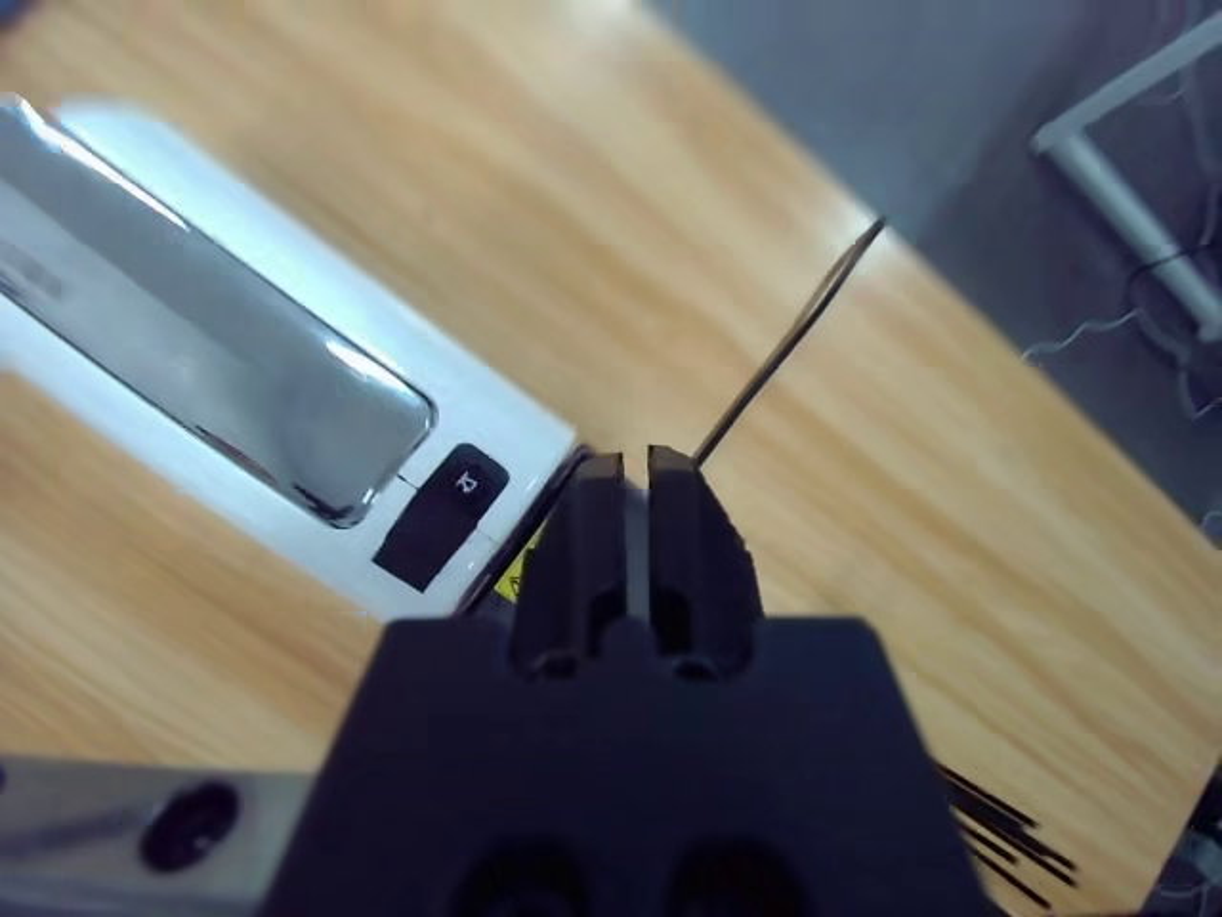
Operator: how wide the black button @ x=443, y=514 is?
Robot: 0.8 inches.
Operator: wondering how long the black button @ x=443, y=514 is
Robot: 1.8 inches.
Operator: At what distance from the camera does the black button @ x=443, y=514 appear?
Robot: 7.0 inches.
